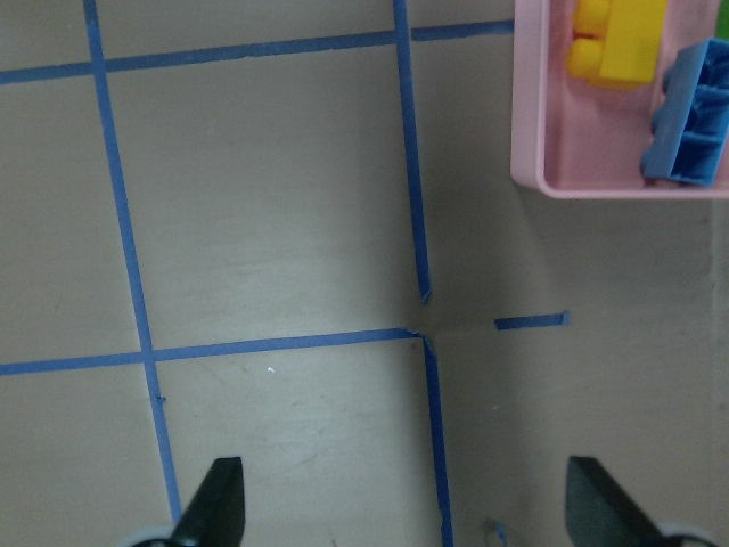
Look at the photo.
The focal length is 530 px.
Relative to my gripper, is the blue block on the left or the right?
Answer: right
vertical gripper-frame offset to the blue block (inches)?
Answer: 5.5 inches up
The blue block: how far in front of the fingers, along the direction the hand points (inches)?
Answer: approximately 9.7 inches
